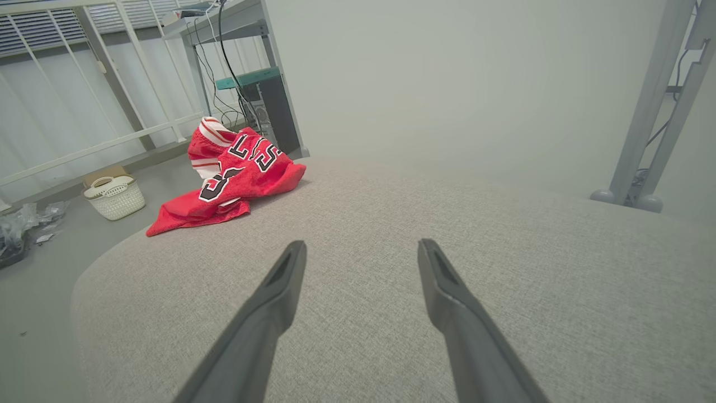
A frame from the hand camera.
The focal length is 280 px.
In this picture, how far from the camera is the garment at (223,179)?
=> 38.8 centimeters
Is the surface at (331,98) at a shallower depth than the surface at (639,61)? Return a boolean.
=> false
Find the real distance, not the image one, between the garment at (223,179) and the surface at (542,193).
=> 42.5 centimeters
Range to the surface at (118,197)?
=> 134.5 centimeters
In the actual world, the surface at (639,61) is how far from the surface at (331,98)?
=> 72.1 centimeters
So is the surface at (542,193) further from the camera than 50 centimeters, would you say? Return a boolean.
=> false
